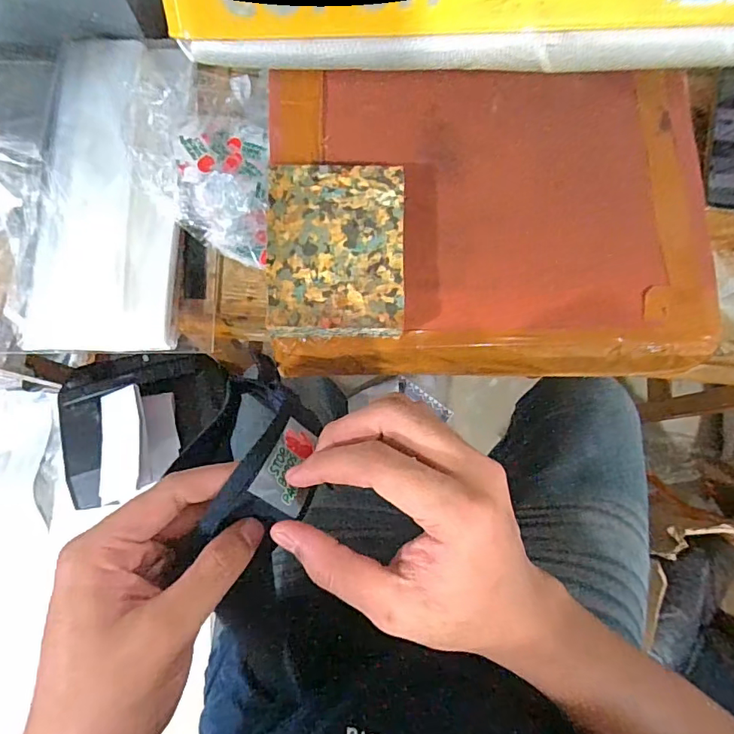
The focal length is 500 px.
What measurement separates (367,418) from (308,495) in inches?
2.18

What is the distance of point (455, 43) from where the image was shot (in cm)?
17.2

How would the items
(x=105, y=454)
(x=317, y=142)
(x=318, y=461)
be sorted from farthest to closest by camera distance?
(x=105, y=454) > (x=317, y=142) > (x=318, y=461)

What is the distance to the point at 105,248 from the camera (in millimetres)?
522

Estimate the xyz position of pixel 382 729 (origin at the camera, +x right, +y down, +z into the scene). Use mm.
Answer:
(9, 205, 275)

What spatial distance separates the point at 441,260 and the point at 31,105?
1.652ft

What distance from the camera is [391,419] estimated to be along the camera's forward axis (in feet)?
0.787

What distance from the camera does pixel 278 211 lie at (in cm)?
39.7

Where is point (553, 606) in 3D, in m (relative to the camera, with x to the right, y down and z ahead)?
(0.101, 0.129, 0.263)

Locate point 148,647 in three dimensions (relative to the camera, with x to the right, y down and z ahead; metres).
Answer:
(-0.092, 0.119, 0.208)

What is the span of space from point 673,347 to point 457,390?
852mm

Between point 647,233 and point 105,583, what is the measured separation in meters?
0.472

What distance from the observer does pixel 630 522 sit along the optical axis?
1.639 feet

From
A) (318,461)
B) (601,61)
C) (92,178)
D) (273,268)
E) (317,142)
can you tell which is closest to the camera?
(601,61)

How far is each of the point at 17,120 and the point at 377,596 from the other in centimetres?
63.8

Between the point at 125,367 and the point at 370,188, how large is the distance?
580mm

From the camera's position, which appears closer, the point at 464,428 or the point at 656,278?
the point at 656,278

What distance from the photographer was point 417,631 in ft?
0.732

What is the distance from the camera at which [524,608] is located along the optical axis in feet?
0.802

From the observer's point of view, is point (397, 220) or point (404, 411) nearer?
point (404, 411)

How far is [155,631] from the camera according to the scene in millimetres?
210

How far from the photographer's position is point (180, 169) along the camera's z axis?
524 mm

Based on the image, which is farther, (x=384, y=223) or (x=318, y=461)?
(x=384, y=223)
